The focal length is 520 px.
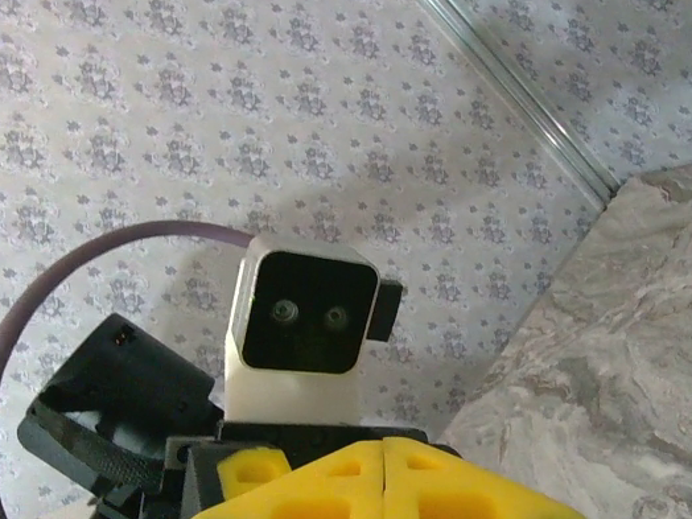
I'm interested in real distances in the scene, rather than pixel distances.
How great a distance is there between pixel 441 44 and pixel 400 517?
790 millimetres

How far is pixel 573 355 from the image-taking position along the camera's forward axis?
58.2cm

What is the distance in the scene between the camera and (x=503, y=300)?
30.98 inches

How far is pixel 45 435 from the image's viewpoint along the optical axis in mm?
227

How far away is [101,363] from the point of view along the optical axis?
0.223 metres

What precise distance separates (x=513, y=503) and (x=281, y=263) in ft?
0.359

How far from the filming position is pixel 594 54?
0.649 metres

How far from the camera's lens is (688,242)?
562mm

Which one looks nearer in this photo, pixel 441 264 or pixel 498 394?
pixel 498 394

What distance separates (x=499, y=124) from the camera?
785 millimetres

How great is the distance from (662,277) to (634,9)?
0.997 feet

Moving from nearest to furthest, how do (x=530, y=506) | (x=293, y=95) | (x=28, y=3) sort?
(x=530, y=506) → (x=28, y=3) → (x=293, y=95)

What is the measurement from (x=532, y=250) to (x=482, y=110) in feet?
0.758

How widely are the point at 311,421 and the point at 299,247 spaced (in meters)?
0.067

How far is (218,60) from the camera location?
0.630 m

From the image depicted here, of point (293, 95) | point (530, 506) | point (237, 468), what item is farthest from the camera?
point (293, 95)

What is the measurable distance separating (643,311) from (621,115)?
30.1cm

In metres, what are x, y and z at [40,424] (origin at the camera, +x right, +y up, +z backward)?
(-0.129, -0.070, -0.223)

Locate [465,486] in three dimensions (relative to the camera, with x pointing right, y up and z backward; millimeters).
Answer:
(17, -32, -71)

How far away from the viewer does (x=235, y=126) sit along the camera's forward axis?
2.204 ft

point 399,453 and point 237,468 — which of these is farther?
point 237,468

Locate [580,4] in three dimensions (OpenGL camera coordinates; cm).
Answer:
(28.3, 30.8, -60.8)

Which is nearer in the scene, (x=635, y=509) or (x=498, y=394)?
(x=635, y=509)
